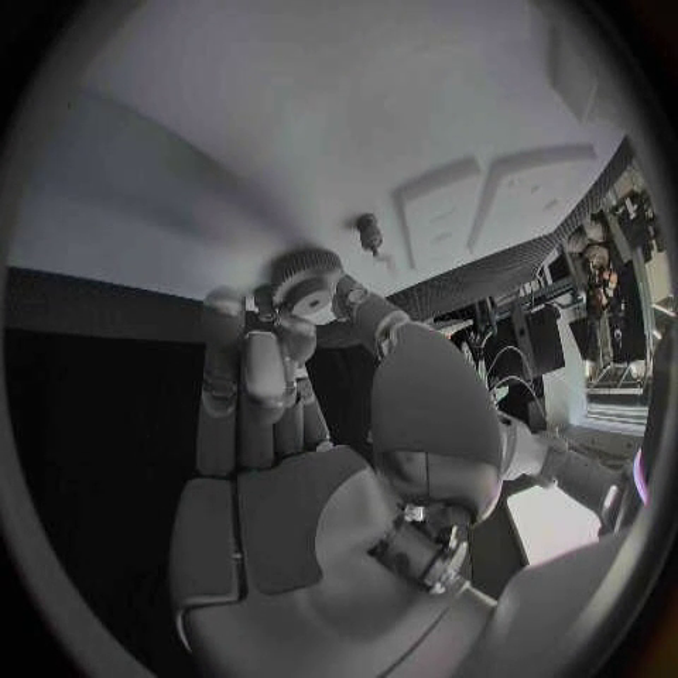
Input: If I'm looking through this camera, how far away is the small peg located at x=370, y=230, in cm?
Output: 10.4
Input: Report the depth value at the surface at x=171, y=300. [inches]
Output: 4.8
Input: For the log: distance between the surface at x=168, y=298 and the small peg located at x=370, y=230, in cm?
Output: 15.9
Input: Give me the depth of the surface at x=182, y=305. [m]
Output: 0.136
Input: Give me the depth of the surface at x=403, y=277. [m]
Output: 0.214
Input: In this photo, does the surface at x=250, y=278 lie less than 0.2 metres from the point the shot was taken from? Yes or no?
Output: yes
